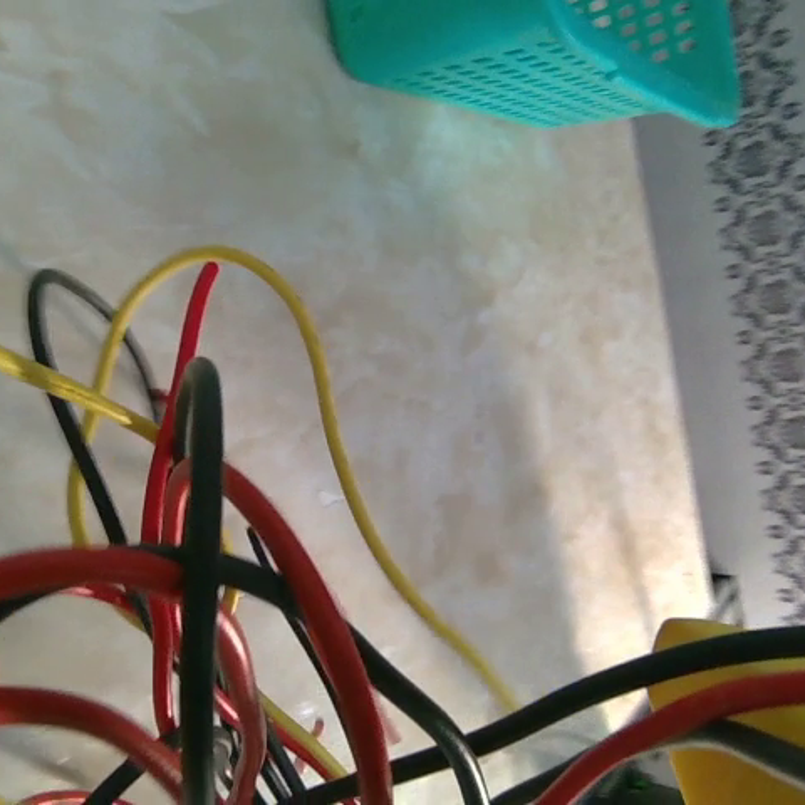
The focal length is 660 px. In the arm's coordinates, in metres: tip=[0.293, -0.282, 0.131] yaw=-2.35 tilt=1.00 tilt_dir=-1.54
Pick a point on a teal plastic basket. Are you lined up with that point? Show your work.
Teal plastic basket: at (540, 62)
Spot straight below the gripper: (1, 598)
Error right in the picture ≈ 0.147 m
Error up in the picture ≈ 0.196 m
Picture right, in the arm's axes = (cos(yaw), sin(yaw)) = (cos(-2.35), sin(-2.35)) = (-0.703, -0.711)
Picture up, in the arm's axes = (-sin(yaw), cos(yaw)) = (0.711, -0.703)
Move = error right * picture right + error up * picture up = 0.147 * (-0.703, -0.711) + 0.196 * (0.711, -0.703) = (0.036, -0.242) m
Goal = tip + move = (0.293, -0.282) + (0.036, -0.242) = (0.329, -0.524) m
Length of the move = sqrt(0.036^2 + (-0.242)^2) = 0.245 m
Lined up (within 0.02 m)? 0.245 >= 0.02, so no
